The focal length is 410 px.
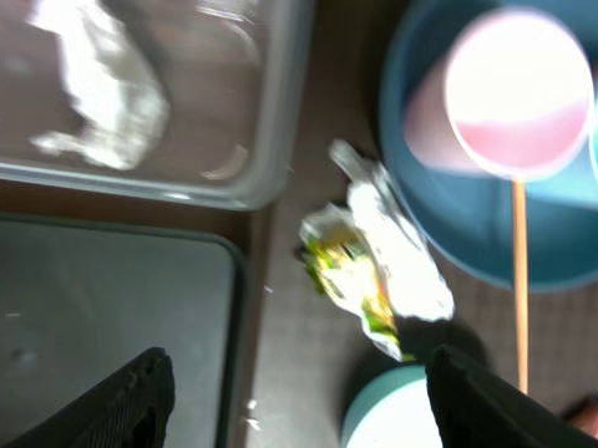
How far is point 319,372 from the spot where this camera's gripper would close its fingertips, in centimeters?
19.3

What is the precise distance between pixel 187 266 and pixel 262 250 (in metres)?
0.049

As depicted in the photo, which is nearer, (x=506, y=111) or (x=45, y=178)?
(x=506, y=111)

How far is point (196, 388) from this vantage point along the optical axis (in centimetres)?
26.4

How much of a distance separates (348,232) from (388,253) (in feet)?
0.095

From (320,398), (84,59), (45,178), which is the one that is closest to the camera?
(84,59)

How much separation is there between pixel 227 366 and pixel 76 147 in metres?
0.168

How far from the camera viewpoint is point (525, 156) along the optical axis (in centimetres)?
20.1

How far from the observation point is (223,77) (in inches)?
10.12

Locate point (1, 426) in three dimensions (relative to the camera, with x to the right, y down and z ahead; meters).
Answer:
(-0.186, 0.127, 0.249)

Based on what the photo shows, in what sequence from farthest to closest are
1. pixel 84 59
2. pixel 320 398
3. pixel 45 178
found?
pixel 320 398, pixel 45 178, pixel 84 59

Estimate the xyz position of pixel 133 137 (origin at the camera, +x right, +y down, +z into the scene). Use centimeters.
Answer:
(-9.1, -4.8, 22.2)

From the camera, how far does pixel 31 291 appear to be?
0.247m

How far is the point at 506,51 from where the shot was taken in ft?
0.663

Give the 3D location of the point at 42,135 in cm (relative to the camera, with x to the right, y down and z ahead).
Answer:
(-15.6, -5.4, 24.4)

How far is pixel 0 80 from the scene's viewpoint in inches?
9.42

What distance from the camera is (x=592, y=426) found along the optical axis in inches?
11.35

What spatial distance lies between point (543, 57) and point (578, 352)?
0.732ft

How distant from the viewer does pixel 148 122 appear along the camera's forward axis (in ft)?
0.752

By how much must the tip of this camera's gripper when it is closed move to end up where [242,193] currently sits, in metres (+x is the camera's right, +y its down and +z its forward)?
(-0.023, -0.047, 0.076)

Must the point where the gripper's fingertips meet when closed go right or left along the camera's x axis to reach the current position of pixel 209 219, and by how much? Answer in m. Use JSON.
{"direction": "left", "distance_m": 0.056}

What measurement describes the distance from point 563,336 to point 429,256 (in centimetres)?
15.1

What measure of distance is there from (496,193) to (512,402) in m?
0.243

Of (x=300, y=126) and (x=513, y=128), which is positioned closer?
(x=513, y=128)

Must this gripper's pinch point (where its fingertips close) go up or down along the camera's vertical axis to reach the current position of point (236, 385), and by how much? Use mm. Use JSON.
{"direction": "down", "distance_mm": 72}

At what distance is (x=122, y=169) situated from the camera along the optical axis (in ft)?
0.811
